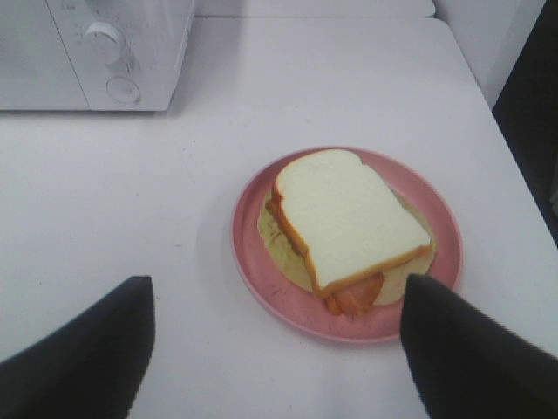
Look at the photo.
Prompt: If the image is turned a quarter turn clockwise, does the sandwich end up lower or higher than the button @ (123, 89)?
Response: lower

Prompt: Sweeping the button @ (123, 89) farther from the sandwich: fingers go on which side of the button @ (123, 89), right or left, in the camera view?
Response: right

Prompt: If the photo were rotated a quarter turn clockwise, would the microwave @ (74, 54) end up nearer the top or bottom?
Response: top

